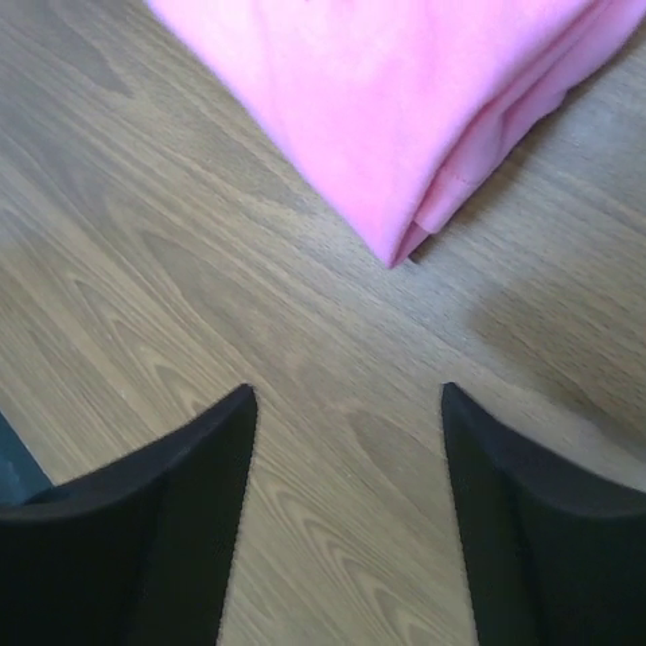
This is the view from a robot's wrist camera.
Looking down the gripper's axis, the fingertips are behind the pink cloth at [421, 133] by 6.3 centimetres.
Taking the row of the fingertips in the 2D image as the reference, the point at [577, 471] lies below it.
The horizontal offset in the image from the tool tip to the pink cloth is 2.2 centimetres right.
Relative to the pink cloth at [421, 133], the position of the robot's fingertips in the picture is lower.
